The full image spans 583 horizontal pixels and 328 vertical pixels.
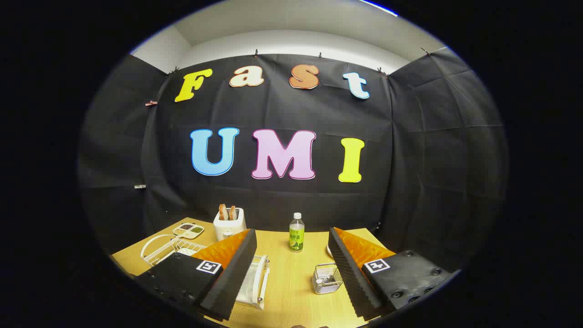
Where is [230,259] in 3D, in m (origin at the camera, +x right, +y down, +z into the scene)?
(-0.045, 0.070, 0.078)

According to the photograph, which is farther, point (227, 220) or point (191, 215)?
point (191, 215)

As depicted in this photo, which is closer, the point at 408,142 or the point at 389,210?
the point at 408,142

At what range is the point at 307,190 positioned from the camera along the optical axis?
0.81m

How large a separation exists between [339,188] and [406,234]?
620 mm

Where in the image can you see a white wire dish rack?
(166, 248)

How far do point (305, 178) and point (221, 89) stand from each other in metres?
0.84

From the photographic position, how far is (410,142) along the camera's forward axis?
29.94 inches

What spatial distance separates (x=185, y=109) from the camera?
2.323ft

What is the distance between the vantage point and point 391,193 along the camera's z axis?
0.87m

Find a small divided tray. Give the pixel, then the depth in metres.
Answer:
(189, 230), 0.557 metres

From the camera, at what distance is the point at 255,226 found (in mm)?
782

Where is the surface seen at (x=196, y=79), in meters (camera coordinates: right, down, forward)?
(-0.727, -0.760, 0.703)

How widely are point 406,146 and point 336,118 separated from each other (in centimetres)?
53.4

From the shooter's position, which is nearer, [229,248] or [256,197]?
[229,248]

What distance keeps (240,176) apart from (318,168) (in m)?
0.43

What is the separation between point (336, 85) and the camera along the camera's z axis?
815 mm

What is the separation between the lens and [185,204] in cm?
74.4

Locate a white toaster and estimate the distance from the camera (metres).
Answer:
(229,224), 0.478 metres

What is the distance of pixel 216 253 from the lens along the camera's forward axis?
0.08 m

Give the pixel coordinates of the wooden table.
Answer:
[282,291]

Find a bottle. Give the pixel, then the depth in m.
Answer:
[296, 233], 0.512 m

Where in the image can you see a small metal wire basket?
(326, 278)
